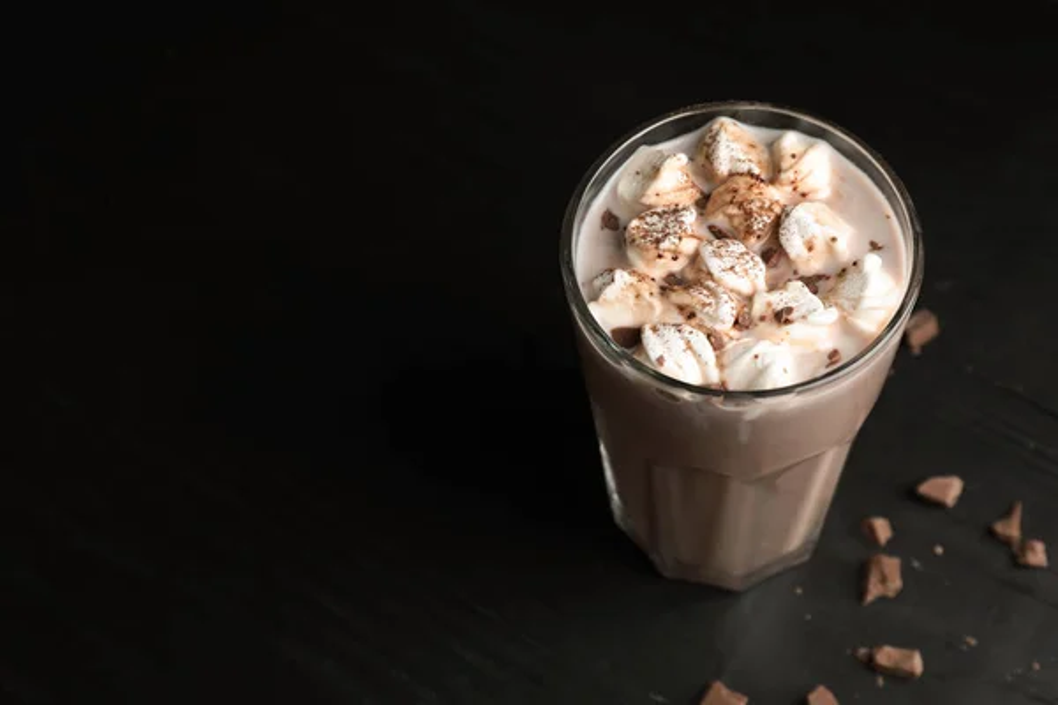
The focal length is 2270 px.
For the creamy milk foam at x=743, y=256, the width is 8 centimetres.
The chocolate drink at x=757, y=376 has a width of 8 centimetres.
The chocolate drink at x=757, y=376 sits 54 centimetres from the camera.
